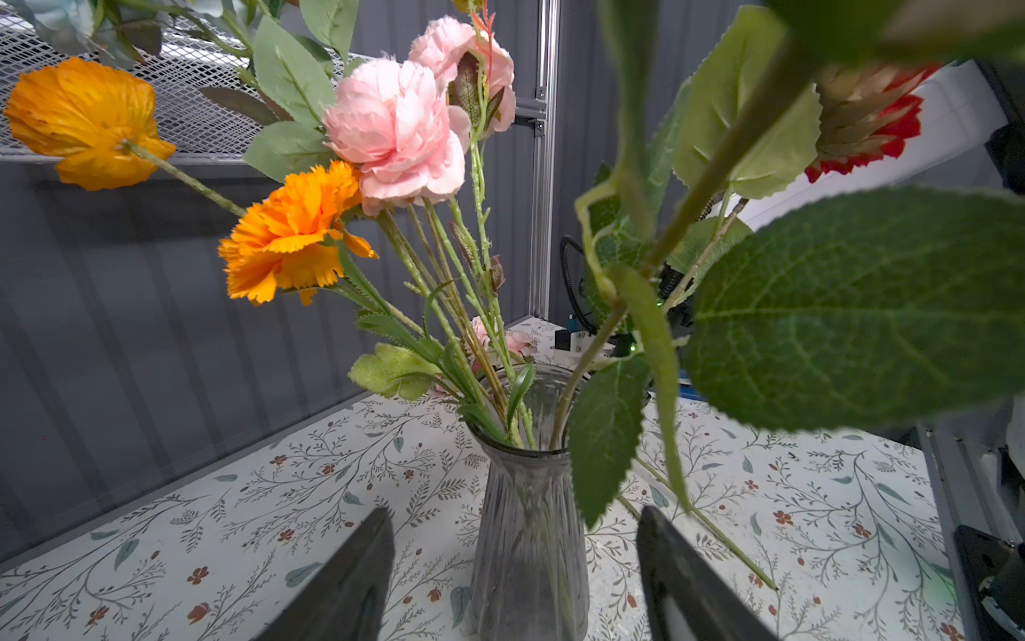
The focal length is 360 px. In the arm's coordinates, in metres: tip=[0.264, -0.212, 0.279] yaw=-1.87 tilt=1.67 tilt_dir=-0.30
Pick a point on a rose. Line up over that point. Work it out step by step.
Rose: at (396, 130)
Spot straight below the gripper: below the image
Offset right in the image ≈ -0.050 m
Offset up in the image ≈ 0.109 m
Image right, in the arm's axes = (cos(yaw), sin(yaw)) = (cos(-1.87), sin(-1.87)) = (-0.295, -0.956)
Image up, in the arm's axes = (-sin(yaw), cos(yaw)) = (0.956, -0.295)
Move = offset right × image right + offset up × image up = -0.050 × (-0.295, -0.956) + 0.109 × (0.956, -0.295) = (0.119, 0.016) m
Target = tip + move = (0.264, -0.212) + (0.119, 0.016) = (0.383, -0.196) m
Distance to move = √(0.119² + 0.016²) = 0.120 m
Lined up before the move (within 0.02 m)? 0.120 ≥ 0.02, so no
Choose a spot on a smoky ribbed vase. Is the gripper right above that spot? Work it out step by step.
Smoky ribbed vase: at (528, 593)
Spot straight below the gripper: below the image
Offset right in the image ≈ 0.011 m
Offset up in the image ≈ 0.102 m
Image right, in the arm's axes = (cos(yaw), sin(yaw)) = (cos(-1.87), sin(-1.87)) = (-0.295, -0.956)
Image up, in the arm's axes = (-sin(yaw), cos(yaw)) = (0.956, -0.295)
Move = offset right × image right + offset up × image up = 0.011 × (-0.295, -0.956) + 0.102 × (0.956, -0.295) = (0.094, -0.041) m
Target = tip + move = (0.264, -0.212) + (0.094, -0.041) = (0.358, -0.253) m
Distance to move = √(0.094² + (-0.041)²) = 0.103 m
Lined up (within 0.02 m)? 0.103 ≥ 0.02, so no
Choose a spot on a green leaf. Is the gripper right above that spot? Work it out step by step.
Green leaf: at (727, 76)
Spot straight below the gripper: below the image
Offset right in the image ≈ 0.111 m
Offset up in the image ≈ 0.140 m
Image right, in the arm's axes = (cos(yaw), sin(yaw)) = (cos(-1.87), sin(-1.87)) = (-0.295, -0.956)
Image up, in the arm's axes = (-sin(yaw), cos(yaw)) = (0.956, -0.295)
Move = offset right × image right + offset up × image up = 0.111 × (-0.295, -0.956) + 0.140 × (0.956, -0.295) = (0.101, -0.147) m
Target = tip + move = (0.264, -0.212) + (0.101, -0.147) = (0.365, -0.359) m
Distance to move = √(0.101² + (-0.147)²) = 0.178 m
Lined up (within 0.02 m)? 0.178 ≥ 0.02, so no
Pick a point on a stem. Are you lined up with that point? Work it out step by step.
Stem: at (133, 148)
Spot straight below the gripper: below the image
Offset right in the image ≈ -0.198 m
Offset up in the image ≈ 0.136 m
Image right, in the arm's axes = (cos(yaw), sin(yaw)) = (cos(-1.87), sin(-1.87)) = (-0.295, -0.956)
Image up, in the arm's axes = (-sin(yaw), cos(yaw)) = (0.956, -0.295)
Move = offset right × image right + offset up × image up = -0.198 × (-0.295, -0.956) + 0.136 × (0.956, -0.295) = (0.188, 0.149) m
Target = tip + move = (0.264, -0.212) + (0.188, 0.149) = (0.452, -0.063) m
Distance to move = √(0.188² + 0.149²) = 0.240 m
Lined up (within 0.02 m)? 0.240 ≥ 0.02, so no
